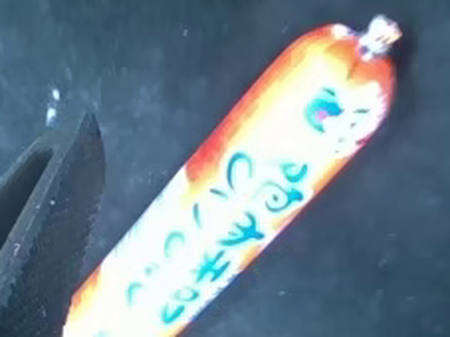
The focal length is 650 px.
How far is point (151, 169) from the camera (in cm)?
17.5
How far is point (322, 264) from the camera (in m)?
0.180
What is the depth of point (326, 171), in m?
0.144
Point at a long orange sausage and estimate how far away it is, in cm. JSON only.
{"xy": [312, 110], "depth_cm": 13.4}
